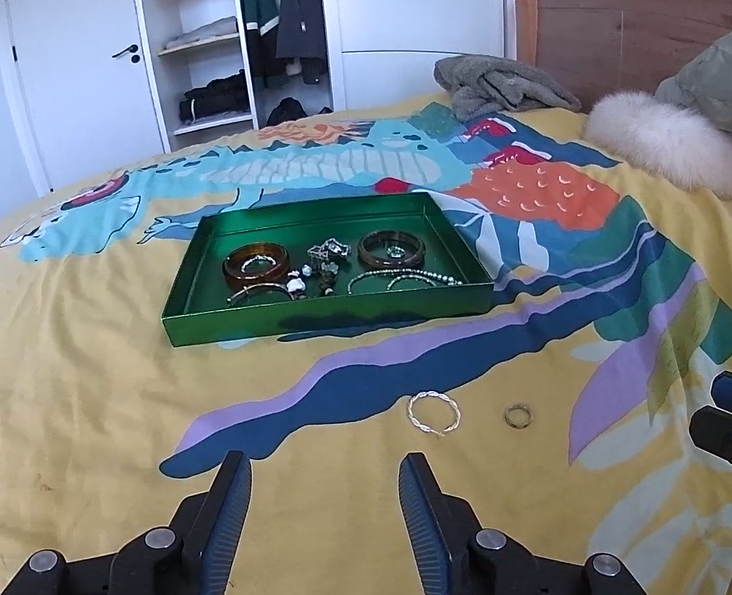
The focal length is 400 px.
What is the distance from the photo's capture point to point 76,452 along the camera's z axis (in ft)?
0.801

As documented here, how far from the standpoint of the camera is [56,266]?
48.0 cm

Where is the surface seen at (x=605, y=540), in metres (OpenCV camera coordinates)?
(0.155, 0.141, 0.184)

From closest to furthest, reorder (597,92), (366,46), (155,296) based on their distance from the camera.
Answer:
(155,296), (597,92), (366,46)

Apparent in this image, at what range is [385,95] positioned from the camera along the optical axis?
4.954 feet

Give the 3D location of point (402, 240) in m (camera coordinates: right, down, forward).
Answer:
(0.044, -0.068, 0.478)

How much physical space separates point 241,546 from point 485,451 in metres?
0.171

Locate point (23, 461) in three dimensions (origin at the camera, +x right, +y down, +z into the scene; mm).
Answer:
(-286, 127, 225)

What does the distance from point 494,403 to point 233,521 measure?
0.242 metres

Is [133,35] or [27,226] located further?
[133,35]

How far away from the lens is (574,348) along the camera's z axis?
0.320 meters

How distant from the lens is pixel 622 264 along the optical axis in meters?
0.401

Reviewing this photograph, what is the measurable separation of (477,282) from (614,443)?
0.202m

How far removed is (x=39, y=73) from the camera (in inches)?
58.91

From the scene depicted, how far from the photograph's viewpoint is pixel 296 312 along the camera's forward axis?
34.3 centimetres

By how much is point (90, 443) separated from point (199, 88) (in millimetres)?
1737

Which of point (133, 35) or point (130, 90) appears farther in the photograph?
point (130, 90)

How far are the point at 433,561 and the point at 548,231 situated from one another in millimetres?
464

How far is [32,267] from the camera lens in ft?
1.652

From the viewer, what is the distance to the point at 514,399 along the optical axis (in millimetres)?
286

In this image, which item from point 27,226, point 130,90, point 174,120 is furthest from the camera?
point 130,90

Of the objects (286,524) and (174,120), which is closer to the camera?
(286,524)

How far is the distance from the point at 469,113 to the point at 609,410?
778mm
